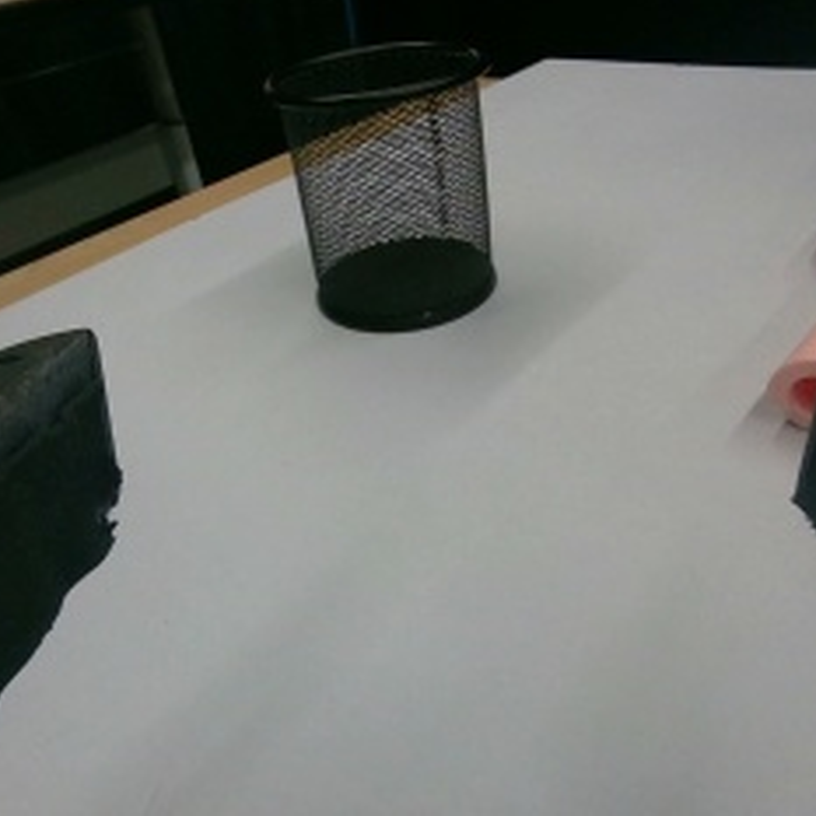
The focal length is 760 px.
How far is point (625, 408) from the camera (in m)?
0.266
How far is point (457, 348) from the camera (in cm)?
31.1
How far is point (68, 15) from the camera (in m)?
1.135
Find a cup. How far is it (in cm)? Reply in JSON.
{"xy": [376, 103], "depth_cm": 26.9}
